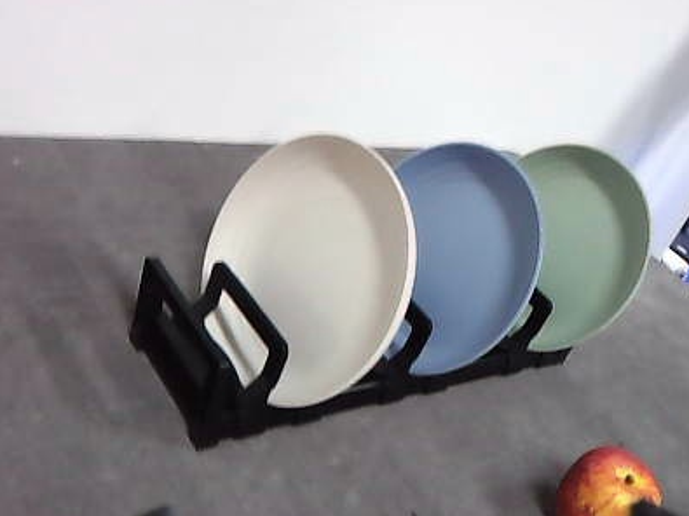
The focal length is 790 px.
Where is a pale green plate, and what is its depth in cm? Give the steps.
Position in the image: (592, 201)
Edge pixels: (582, 147), (593, 332)
Size in pixels = sqrt((593 - 582)^2 + (332 - 147)^2) = 185 px
True size: about 17.9 cm
Depth = focal length * true size / size in pixels = 790 * 17.9 / 185 = 76.4 cm
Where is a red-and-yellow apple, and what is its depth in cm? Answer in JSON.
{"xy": [607, 480], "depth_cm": 57.6}
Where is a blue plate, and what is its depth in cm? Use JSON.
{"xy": [480, 241], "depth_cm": 65.9}
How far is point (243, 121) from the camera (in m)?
0.890
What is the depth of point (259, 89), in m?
0.871
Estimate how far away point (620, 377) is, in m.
0.818
